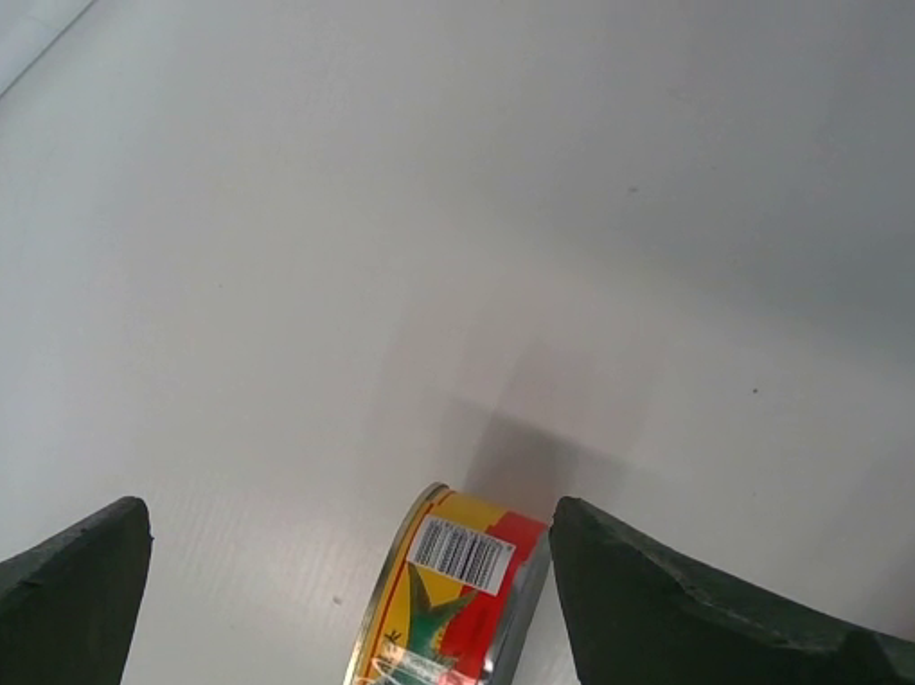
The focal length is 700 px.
Do we move right or left to line up with the orange-patterned can?
Right.
